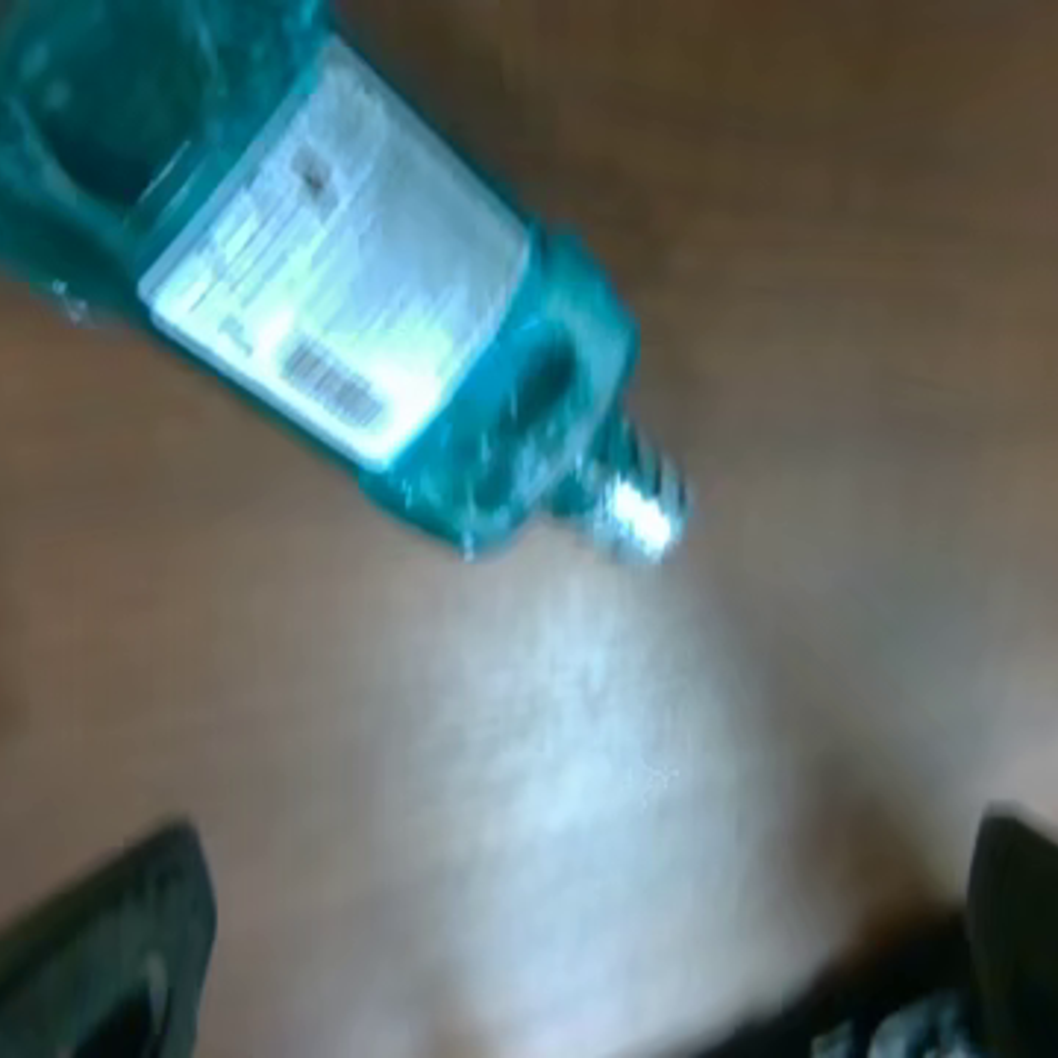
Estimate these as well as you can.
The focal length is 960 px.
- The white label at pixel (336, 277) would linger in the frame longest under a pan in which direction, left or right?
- Left
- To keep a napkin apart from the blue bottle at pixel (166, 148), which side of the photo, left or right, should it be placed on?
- Right
